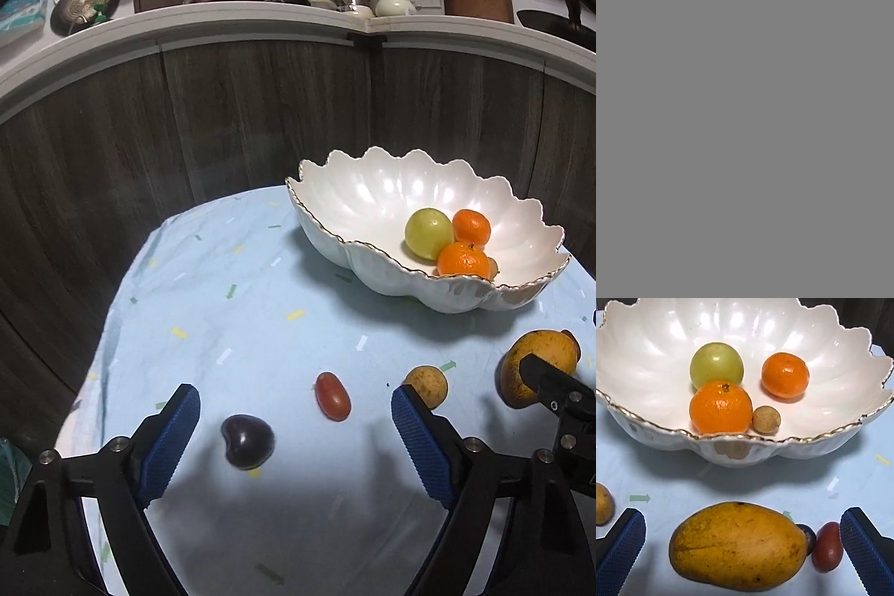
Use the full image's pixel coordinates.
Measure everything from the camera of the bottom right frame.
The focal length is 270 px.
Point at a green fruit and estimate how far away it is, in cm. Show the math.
Location: (717, 364)
Opposite edges: (689, 368), (742, 361)
Size in the image = sqrt((742 - 689)**2 + (368 - 361)**2) = 53 px
Physical size ~ 4.6 cm
Depth = focal length * physical size / size in the image = 270 * 4.6 / 53 = 23.4 cm
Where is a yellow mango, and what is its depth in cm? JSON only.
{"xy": [738, 545], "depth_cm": 12.7}
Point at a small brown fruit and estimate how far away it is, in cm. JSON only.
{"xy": [766, 419], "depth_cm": 20.7}
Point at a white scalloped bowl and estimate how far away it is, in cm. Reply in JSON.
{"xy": [634, 352], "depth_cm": 26.0}
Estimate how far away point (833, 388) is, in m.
0.262
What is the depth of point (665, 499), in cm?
17.5
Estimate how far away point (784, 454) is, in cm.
16.3
